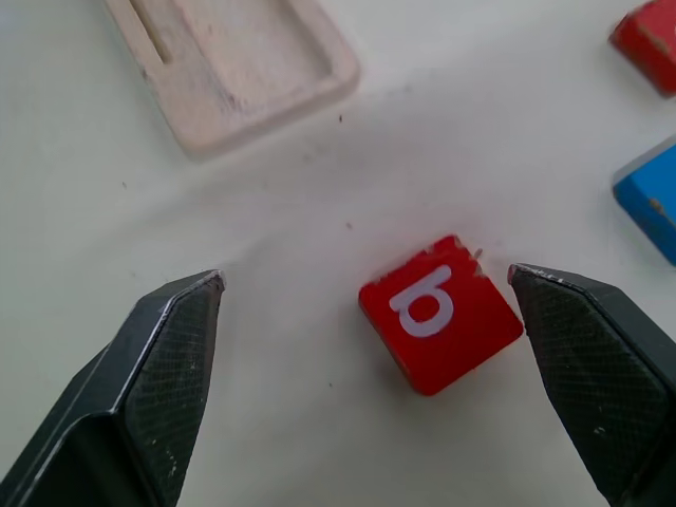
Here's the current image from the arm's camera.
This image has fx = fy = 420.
What distance separates the spot at pixel (93, 391) from the camera?
Options: 36 mm | 22 mm | 58 mm

58 mm

what is distance of the spot at pixel (425, 231) to the camera
Options: 183 mm | 116 mm

116 mm

If I'm looking through this camera, how far away is the spot at pixel (152, 212)?
Options: 37 mm | 21 mm | 118 mm | 66 mm

118 mm

